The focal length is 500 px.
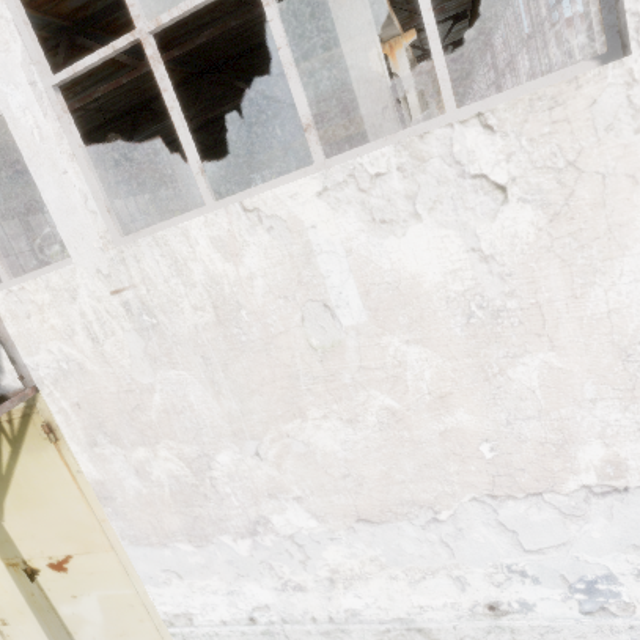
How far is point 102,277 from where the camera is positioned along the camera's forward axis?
13.6ft

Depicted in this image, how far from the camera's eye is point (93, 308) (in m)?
4.26

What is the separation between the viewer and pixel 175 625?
5419 millimetres

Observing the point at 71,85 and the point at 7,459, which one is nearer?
the point at 7,459

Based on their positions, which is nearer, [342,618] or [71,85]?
[342,618]

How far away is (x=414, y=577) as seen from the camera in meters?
4.41

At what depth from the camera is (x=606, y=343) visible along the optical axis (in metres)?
3.38

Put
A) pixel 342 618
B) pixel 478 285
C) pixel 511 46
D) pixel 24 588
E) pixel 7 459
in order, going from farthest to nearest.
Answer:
pixel 511 46 > pixel 24 588 > pixel 7 459 > pixel 342 618 > pixel 478 285

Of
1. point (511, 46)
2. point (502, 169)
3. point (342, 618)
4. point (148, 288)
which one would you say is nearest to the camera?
point (502, 169)

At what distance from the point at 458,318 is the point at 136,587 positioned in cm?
455

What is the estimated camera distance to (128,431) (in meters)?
4.64

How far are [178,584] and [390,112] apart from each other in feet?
21.5

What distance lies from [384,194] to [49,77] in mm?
2735

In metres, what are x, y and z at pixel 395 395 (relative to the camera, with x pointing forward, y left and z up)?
(3.87, -0.57, -0.58)

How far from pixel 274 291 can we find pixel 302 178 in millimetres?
857

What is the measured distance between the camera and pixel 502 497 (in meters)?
3.94

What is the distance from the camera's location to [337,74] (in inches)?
1038

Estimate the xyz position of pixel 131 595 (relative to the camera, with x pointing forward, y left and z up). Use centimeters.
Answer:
(541, 210, -306)

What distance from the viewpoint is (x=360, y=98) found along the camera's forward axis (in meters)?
7.24

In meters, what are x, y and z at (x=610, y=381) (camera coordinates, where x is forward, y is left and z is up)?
(3.46, -1.95, -0.42)

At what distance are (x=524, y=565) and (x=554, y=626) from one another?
0.67m

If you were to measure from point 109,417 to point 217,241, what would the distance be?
2.11 meters

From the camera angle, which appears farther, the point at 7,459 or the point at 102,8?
the point at 102,8
